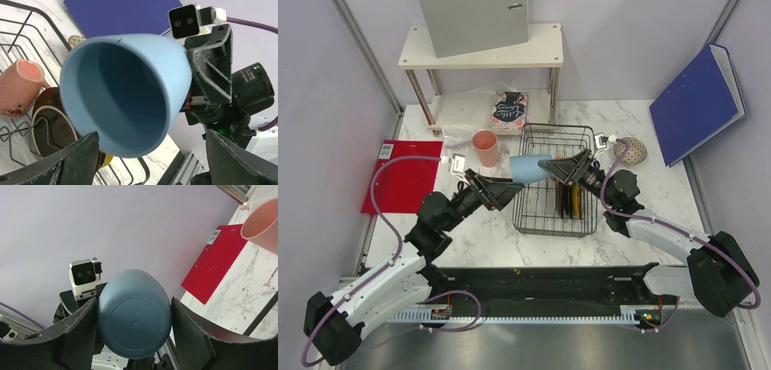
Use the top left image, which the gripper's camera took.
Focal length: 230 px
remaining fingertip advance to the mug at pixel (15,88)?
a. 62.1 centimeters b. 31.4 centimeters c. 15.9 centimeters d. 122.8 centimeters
c. 15.9 centimeters
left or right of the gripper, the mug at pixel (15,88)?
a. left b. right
a. left
